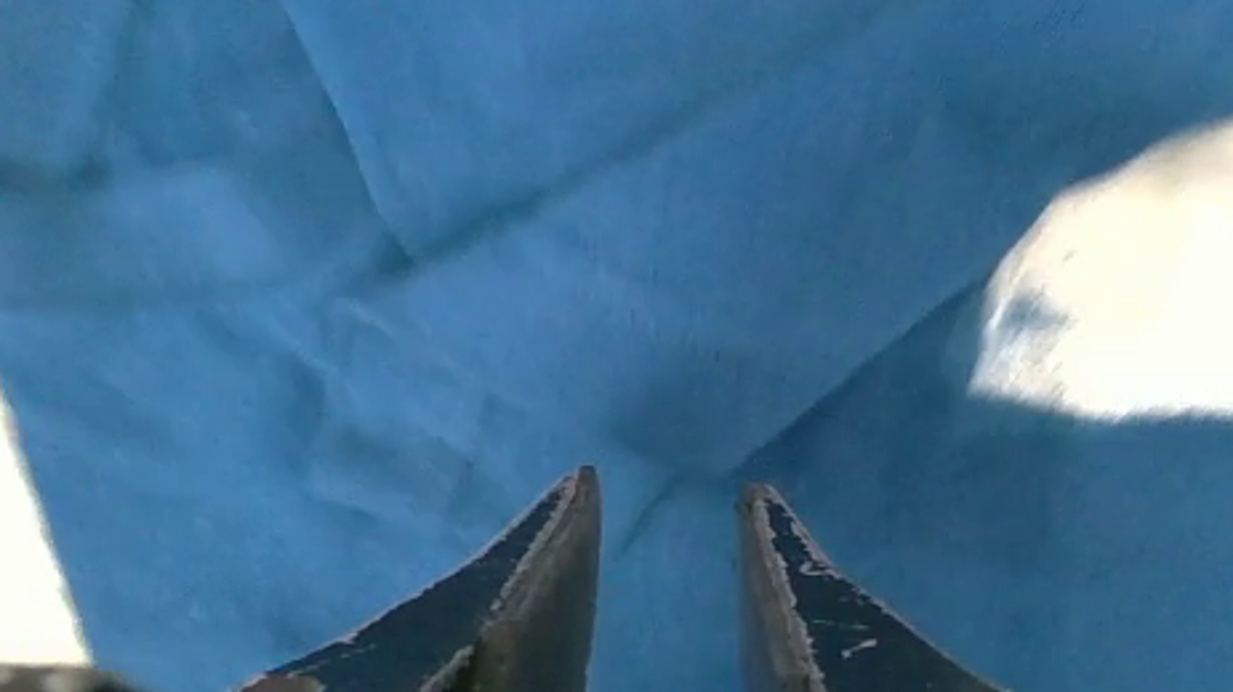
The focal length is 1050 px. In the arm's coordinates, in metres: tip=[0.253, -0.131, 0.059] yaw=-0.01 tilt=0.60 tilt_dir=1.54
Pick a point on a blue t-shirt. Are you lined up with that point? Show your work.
Blue t-shirt: at (464, 118)
Spot straight below the gripper: (673, 413)
Offset right in the picture ≈ -0.036 m
Offset up in the picture ≈ 0.053 m
Picture right, in the arm's axes = (cos(yaw), sin(yaw)) = (cos(-0.01), sin(-0.01)) = (1.000, -0.010)
Picture up, in the arm's axes = (-sin(yaw), cos(yaw)) = (0.010, 1.000)
Move = offset right * picture right + offset up * picture up = -0.036 * (1.000, -0.010) + 0.053 * (0.010, 1.000) = (-0.035, 0.053) m
Target = tip + move = (0.253, -0.131) + (-0.035, 0.053) = (0.218, -0.078) m
Length of the move = sqrt((-0.035)^2 + 0.053^2) = 0.064 m
Lined up (within 0.02 m)? 0.064 >= 0.02, so no
